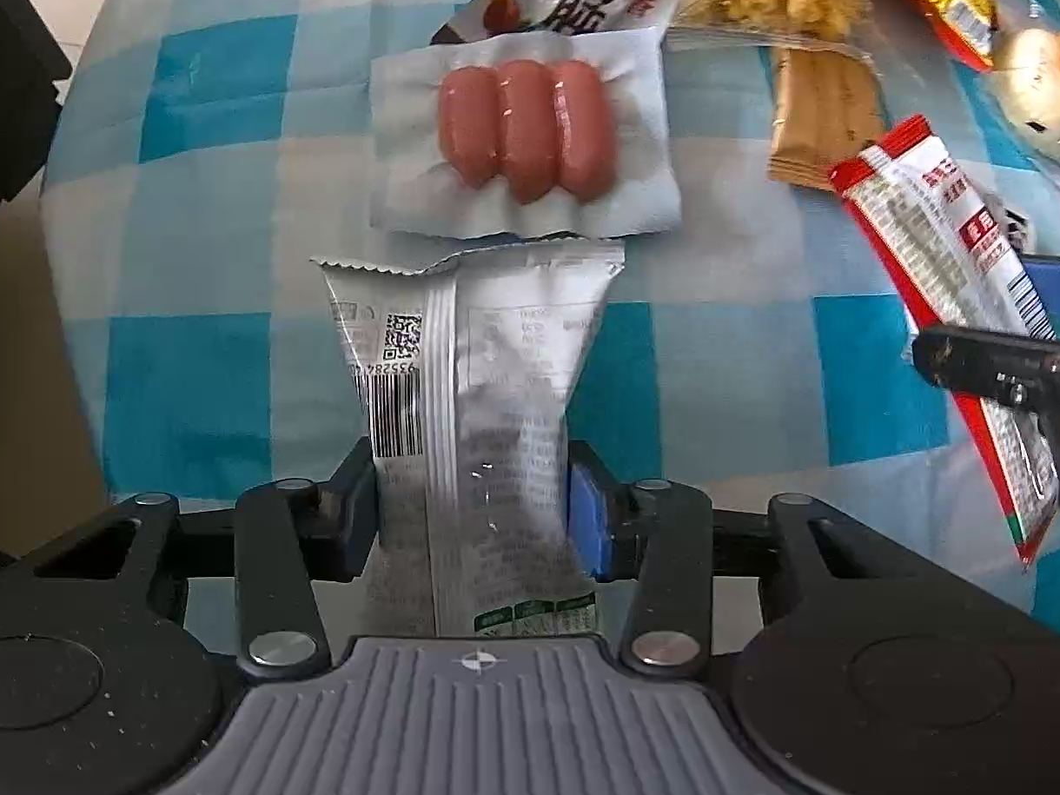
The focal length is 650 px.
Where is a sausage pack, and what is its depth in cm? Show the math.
Location: (524, 136)
Edge pixels: (374, 138), (667, 132)
Apparent size = sqrt((667 - 374)^2 + (138 - 132)^2) = 293 px
Real size ≈ 8.9 cm
Distance = focal length * real size / apparent size = 650 * 8.9 / 293 = 19.7 cm
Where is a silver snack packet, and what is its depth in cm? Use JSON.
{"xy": [472, 380], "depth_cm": 13.2}
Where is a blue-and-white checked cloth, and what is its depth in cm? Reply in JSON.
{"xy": [272, 84], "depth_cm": 19.6}
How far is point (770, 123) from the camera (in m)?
0.198
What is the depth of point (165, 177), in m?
0.189
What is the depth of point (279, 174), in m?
0.187
